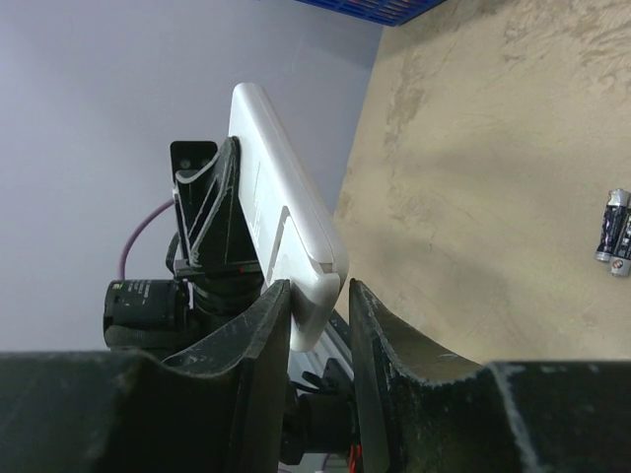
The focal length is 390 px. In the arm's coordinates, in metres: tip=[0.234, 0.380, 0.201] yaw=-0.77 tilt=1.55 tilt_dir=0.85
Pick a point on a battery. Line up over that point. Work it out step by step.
Battery: at (609, 221)
Spot straight below the gripper: right of the image
Error right in the image ≈ 0.026 m (measured in the arm's xy plane; from this camera angle, the point appears left of the landing spot)
Error up in the image ≈ 0.068 m
Image right, in the arm's axes = (cos(yaw), sin(yaw)) = (cos(-0.77), sin(-0.77)) = (0.718, -0.696)
Image up, in the arm's axes = (-sin(yaw), cos(yaw)) = (0.696, 0.718)
Move = error right × image right + error up × image up = 0.026 × (0.718, -0.696) + 0.068 × (0.696, 0.718) = (0.066, 0.031) m
Goal = tip + move = (0.234, 0.380) + (0.066, 0.031) = (0.300, 0.411) m
Length of the move = √(0.066² + 0.031²) = 0.073 m
Lined up before the move (within 0.02 m)? 0.073 ≥ 0.02, so no
